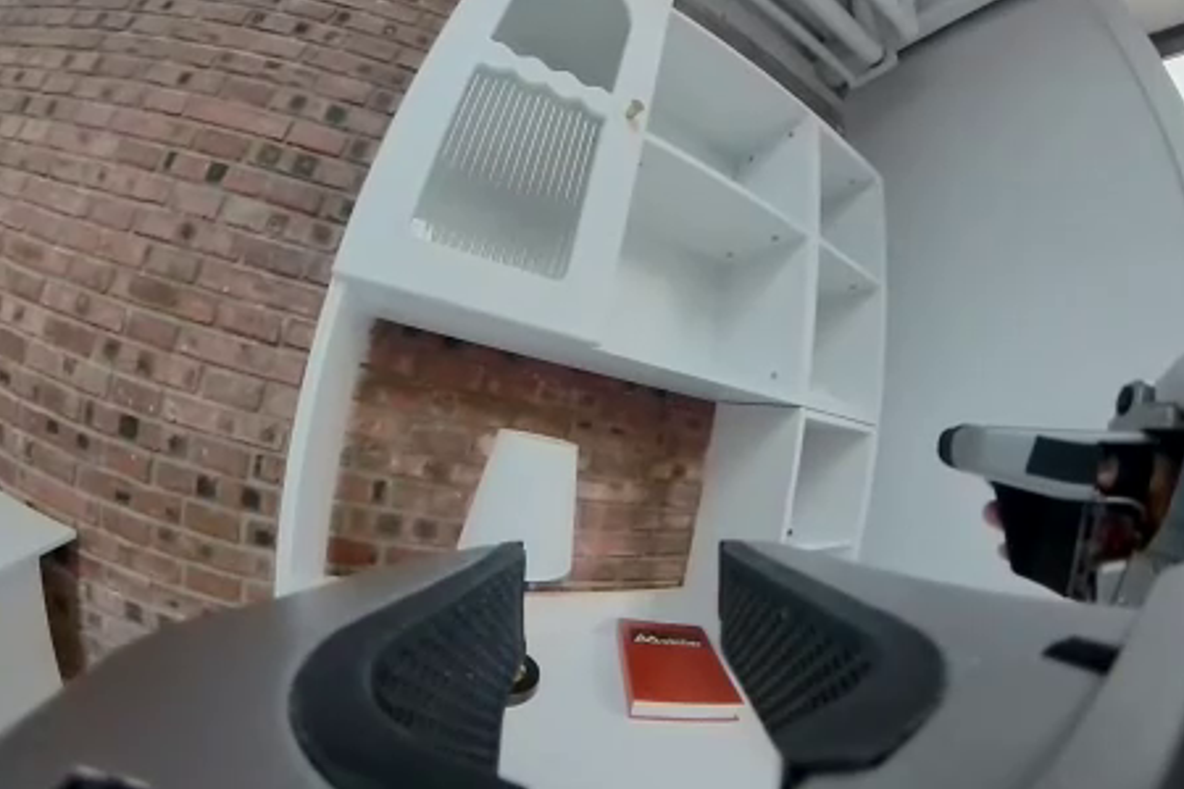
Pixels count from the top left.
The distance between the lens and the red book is fifty-three centimetres.
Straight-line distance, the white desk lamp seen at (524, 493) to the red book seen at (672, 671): forty centimetres.
